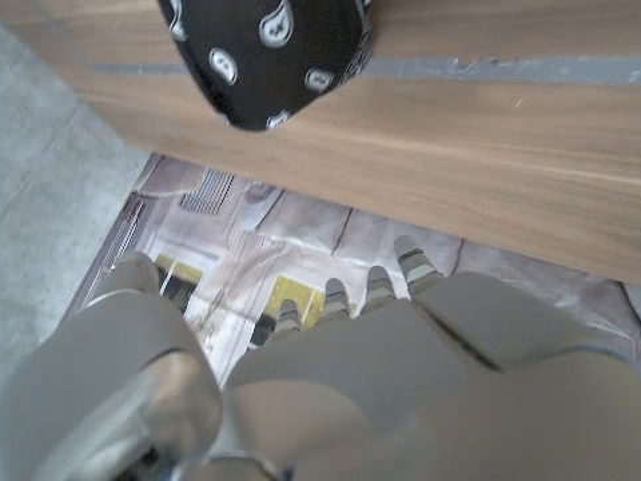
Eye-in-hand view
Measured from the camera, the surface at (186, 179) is 738mm away.
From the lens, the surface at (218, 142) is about 569mm away.
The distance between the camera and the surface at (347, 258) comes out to 519mm.
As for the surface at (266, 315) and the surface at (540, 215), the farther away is the surface at (266, 315).
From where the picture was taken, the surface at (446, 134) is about 335mm away.
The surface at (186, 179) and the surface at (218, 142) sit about 227mm from each other.
